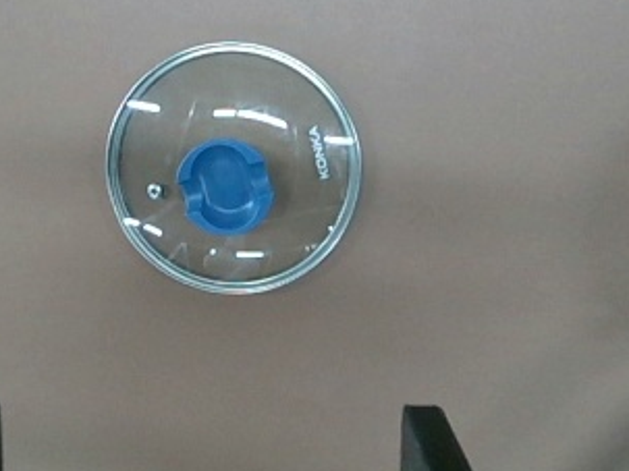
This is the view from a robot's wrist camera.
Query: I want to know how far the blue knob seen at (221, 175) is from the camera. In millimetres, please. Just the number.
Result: 491
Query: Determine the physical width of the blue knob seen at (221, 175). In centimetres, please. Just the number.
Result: 5.2
